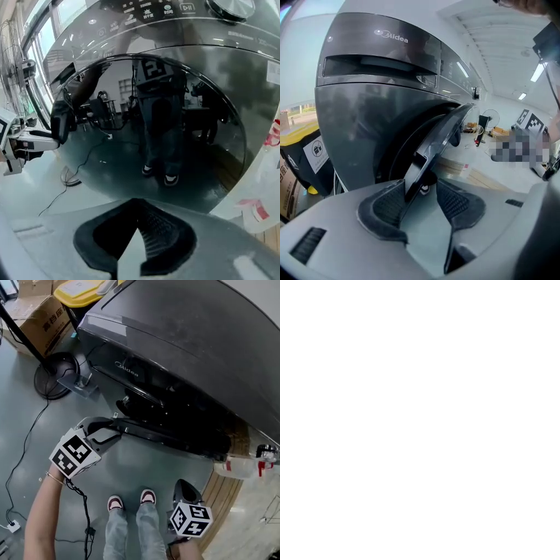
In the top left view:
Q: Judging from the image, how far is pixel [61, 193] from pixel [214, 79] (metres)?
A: 1.201 metres
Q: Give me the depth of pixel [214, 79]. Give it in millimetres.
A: 125 millimetres
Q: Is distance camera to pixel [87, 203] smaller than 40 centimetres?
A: no
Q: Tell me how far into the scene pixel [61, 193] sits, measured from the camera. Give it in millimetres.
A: 727 millimetres
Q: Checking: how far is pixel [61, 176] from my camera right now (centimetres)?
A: 87.4 centimetres
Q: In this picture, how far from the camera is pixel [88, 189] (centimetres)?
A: 74.5 centimetres
